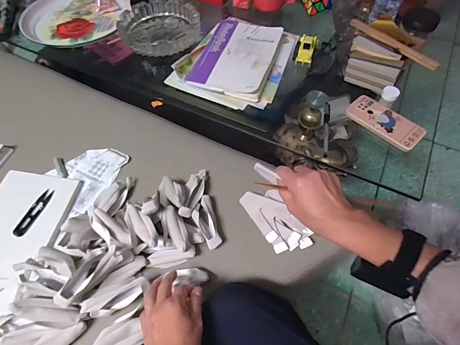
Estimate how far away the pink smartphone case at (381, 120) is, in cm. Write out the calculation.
Endpoints: (351, 104), (418, 142)
True size ≈ 16.9 cm
Apparent size = √((418 - 351)² + (142 - 104)²) = 77 px
Focal length ≈ 300 px
Depth = focal length · true size / apparent size = 300 · 16.9 / 77 = 65.8 cm
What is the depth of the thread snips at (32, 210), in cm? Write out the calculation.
Endpoints: (50, 190), (15, 236)
True size ≈ 11.3 cm
Apparent size = √((50 - 15)² + (236 - 190)²) = 58 px
Depth = focal length · true size / apparent size = 300 · 11.3 / 58 = 58.4 cm
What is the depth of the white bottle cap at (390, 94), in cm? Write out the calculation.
Endpoints: (381, 93), (400, 93)
True size ≈ 4.3 cm
Apparent size = 400 - 381 = 19 px
Depth = focal length · true size / apparent size = 300 · 4.3 / 19 = 67.9 cm
